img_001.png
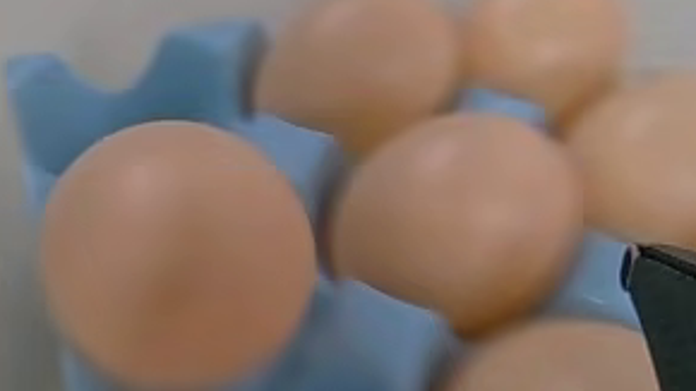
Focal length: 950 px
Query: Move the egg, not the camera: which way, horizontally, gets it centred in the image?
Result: right
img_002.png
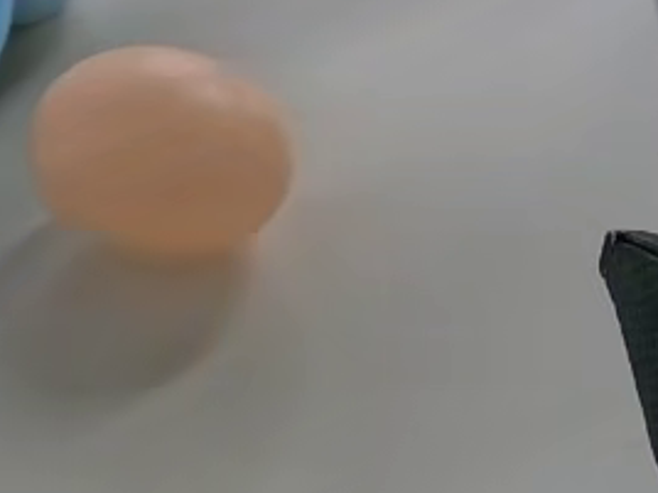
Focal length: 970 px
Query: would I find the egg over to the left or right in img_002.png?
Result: left
